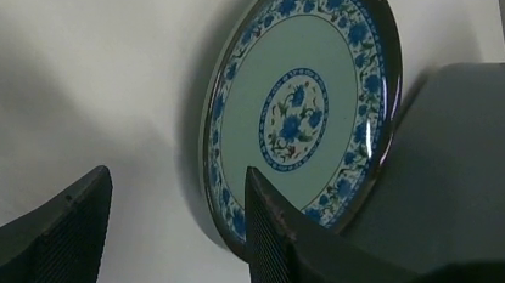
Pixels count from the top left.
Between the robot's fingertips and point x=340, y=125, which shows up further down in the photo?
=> the robot's fingertips
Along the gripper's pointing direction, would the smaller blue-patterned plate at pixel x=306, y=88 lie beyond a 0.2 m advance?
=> no
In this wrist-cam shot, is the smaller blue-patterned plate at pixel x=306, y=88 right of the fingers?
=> yes
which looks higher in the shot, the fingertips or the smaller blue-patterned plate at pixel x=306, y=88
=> the smaller blue-patterned plate at pixel x=306, y=88
